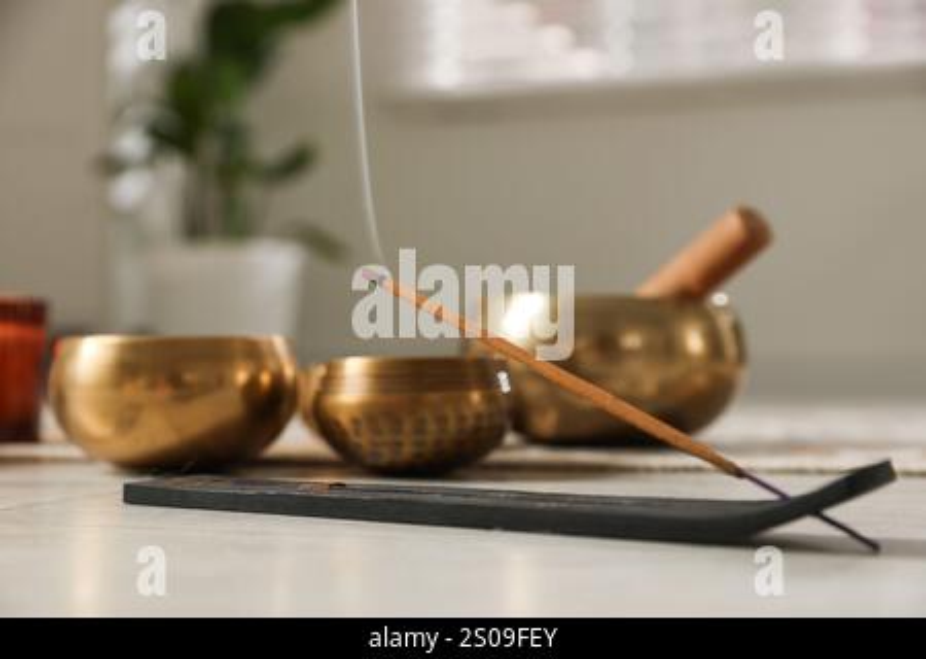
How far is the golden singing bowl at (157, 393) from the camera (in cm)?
91.1
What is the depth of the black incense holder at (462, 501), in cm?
77.2
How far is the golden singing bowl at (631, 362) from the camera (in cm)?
107.7
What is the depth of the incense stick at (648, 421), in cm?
77.9
